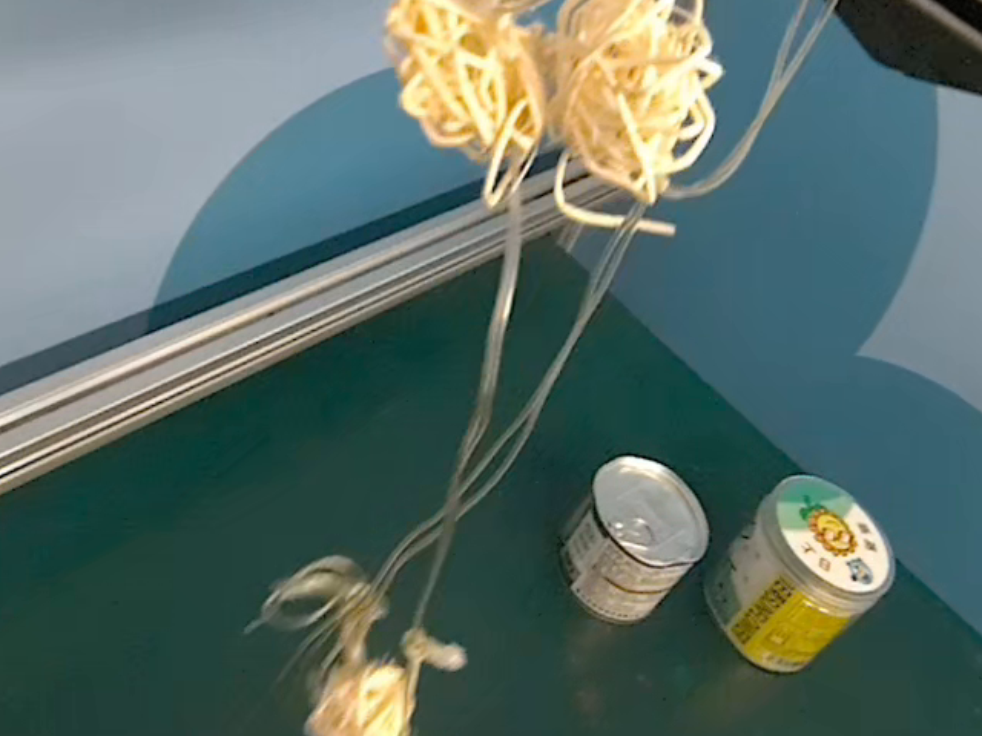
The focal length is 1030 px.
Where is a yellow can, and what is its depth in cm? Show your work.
Position in the image: (810, 561)
Edge pixels: (728, 635), (863, 510)
Apparent span = √((863 − 728)² + (635 − 510)²) = 184 px
True span ≈ 10.9 cm
Distance = focal length × true span / apparent span = 1030 × 10.9 / 184 = 61.0 cm
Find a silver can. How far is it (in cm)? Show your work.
Position in the image: (637, 537)
Edge pixels: (574, 593), (681, 481)
Apparent span = √((681 − 574)² + (593 − 481)²) = 155 px
True span ≈ 9.0 cm
Distance = focal length × true span / apparent span = 1030 × 9.0 / 155 = 59.8 cm
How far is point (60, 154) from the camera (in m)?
0.447
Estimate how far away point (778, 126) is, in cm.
75.0
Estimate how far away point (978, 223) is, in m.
0.682
